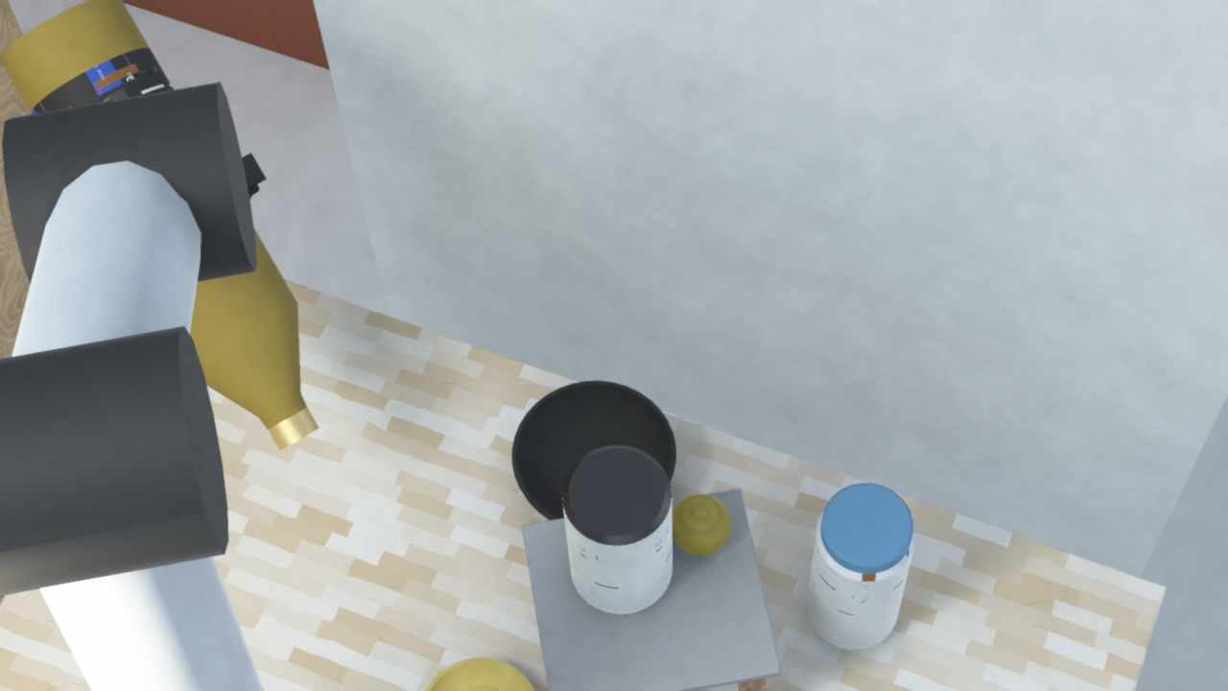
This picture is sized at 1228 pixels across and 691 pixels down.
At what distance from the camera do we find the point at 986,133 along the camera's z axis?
156.0 cm

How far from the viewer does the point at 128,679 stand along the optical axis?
40.02 inches

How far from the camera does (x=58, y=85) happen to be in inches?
55.12

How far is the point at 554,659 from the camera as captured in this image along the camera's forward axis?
140.2cm

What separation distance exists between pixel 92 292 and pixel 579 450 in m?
0.646

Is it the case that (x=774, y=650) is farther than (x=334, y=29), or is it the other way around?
(x=334, y=29)

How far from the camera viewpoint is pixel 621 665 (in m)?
1.399

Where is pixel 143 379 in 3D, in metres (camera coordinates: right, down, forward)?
(-0.194, 0.014, 0.905)

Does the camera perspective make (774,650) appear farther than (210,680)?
Yes

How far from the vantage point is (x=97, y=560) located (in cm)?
91.6

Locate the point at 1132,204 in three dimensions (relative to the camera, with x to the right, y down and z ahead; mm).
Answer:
(369, -100, 1565)

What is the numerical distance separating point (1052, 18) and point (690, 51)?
11.72 inches

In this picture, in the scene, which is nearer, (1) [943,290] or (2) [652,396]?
(1) [943,290]

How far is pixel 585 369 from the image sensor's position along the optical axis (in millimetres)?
2146

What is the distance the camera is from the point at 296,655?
1.523 m

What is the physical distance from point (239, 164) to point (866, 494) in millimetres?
476

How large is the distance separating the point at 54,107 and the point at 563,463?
437mm
